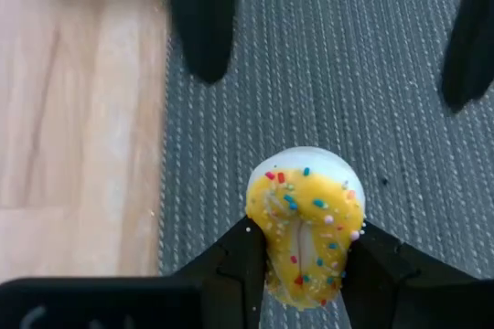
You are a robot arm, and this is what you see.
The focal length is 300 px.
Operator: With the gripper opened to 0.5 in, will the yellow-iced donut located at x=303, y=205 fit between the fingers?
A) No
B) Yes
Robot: A
